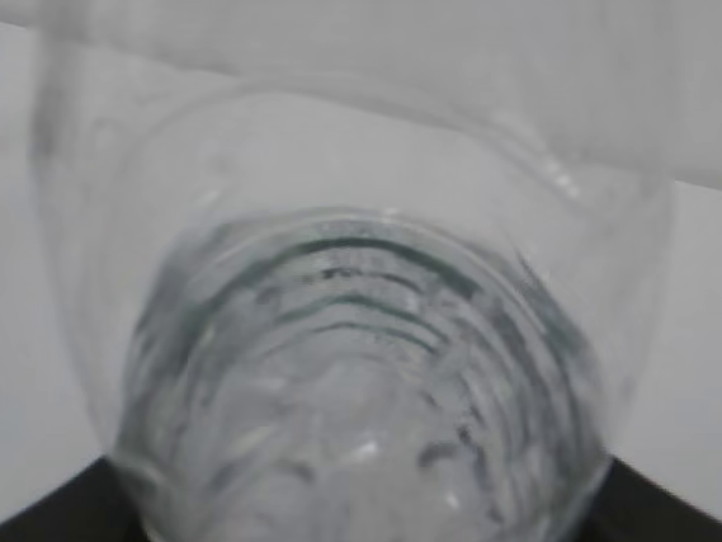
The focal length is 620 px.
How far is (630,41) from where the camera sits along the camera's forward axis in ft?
1.348

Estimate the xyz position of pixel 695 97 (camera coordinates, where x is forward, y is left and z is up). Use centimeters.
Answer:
(42.8, -22.8, 11.8)

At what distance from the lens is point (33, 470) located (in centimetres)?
22.2

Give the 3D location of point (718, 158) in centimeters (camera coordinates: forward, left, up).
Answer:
(44.7, -25.3, 8.0)

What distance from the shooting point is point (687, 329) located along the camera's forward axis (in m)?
0.311

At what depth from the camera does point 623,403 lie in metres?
0.271

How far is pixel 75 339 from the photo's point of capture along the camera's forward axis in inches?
10.67

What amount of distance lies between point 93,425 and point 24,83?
346 millimetres

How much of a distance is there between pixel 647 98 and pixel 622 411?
0.253 meters

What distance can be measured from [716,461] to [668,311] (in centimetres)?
9.1

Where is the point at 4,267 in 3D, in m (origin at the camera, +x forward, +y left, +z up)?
(0.306, 0.175, 0.002)

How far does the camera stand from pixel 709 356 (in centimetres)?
29.7

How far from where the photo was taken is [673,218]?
393 mm

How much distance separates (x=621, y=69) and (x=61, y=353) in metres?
0.377

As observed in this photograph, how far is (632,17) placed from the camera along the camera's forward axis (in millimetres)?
405

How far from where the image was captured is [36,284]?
0.978 feet

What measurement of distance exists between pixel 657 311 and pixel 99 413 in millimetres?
266

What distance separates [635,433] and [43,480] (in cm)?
22.6

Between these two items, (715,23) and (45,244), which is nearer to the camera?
(45,244)
